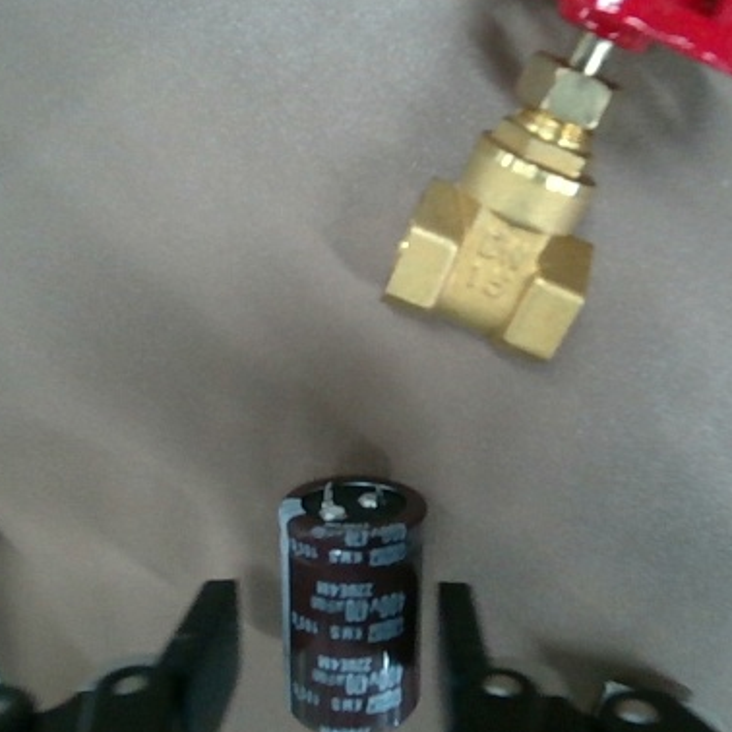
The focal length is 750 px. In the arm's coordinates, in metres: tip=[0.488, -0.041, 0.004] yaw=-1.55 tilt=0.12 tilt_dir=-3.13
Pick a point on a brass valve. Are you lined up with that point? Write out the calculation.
Brass valve: at (502, 260)
Where the gripper would land: (334, 650)
Error right in the picture ≈ 0.034 m
Error up in the picture ≈ 0.085 m
Picture right, in the arm's axes = (cos(yaw), sin(yaw)) = (cos(-1.55), sin(-1.55)) = (0.021, -1.000)
Picture up, in the arm's axes = (-sin(yaw), cos(yaw)) = (1.000, 0.021)
Move = error right × picture right + error up × picture up = 0.034 × (0.021, -1.000) + 0.085 × (1.000, 0.021) = (0.086, -0.032) m
Goal = tip + move = (0.488, -0.041) + (0.086, -0.032) = (0.574, -0.073) m
Distance to move = √(0.086² + (-0.032)²) = 0.092 m
Lined up (within 0.02 m)? 0.092 ≥ 0.02, so no
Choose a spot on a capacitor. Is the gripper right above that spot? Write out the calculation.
Capacitor: at (351, 605)
Where the gripper would land: (334, 650)
Error right in the picture ≈ 0.005 m
Error up in the picture ≈ 0.023 m
Picture right, in the arm's axes = (cos(yaw), sin(yaw)) = (cos(-1.55), sin(-1.55)) = (0.021, -1.000)
Picture up, in the arm's axes = (-sin(yaw), cos(yaw)) = (1.000, 0.021)
Move = error right × picture right + error up × picture up = 0.005 × (0.021, -1.000) + 0.023 × (1.000, 0.021) = (0.023, -0.005) m
Goal = tip + move = (0.488, -0.041) + (0.023, -0.005) = (0.511, -0.046) m
Distance to move = √(0.023² + (-0.005)²) = 0.024 m
Lined up (within 0.02 m)? 0.024 ≥ 0.02, so no
